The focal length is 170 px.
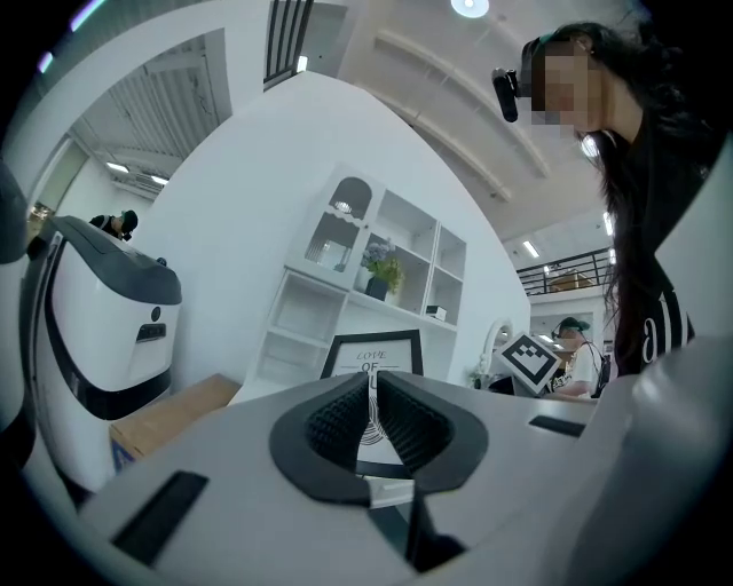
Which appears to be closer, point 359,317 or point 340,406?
point 340,406

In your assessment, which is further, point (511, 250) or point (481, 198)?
point (511, 250)

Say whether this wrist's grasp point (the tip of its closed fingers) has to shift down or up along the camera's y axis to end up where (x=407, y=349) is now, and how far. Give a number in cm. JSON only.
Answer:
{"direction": "down", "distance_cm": 3.8}

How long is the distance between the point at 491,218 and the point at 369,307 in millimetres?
5422

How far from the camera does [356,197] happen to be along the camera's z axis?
83.7 cm

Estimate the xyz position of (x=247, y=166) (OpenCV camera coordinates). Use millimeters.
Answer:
(-822, -853, 895)

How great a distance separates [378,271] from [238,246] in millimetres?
798

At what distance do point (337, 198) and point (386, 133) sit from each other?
134.0cm

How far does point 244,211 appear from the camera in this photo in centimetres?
86.4

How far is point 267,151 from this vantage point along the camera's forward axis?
95.5cm

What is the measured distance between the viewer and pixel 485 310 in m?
1.496

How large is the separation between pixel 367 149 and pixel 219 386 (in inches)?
75.21

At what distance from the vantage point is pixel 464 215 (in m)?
1.606

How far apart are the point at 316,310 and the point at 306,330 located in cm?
12.0

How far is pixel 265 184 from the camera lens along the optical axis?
0.927 metres

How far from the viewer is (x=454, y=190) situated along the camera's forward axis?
162.5 cm

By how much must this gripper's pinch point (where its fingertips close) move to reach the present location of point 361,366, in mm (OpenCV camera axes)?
(-17, 61, 135)

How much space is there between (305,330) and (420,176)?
1.651m

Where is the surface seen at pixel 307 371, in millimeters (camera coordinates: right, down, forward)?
(-323, 437, 852)

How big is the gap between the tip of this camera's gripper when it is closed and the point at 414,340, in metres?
0.168

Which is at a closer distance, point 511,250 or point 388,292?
point 388,292

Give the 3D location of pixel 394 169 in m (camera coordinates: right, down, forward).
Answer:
(0.235, -1.059, 1.332)

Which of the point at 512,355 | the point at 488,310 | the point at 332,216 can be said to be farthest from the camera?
the point at 488,310

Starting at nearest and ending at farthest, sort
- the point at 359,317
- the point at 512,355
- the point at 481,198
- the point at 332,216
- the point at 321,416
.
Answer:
the point at 321,416
the point at 512,355
the point at 332,216
the point at 359,317
the point at 481,198

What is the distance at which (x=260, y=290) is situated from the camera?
0.845m

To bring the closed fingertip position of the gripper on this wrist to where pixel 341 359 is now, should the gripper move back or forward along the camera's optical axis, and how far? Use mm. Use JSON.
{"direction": "forward", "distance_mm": 149}

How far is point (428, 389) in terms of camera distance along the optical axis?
80mm
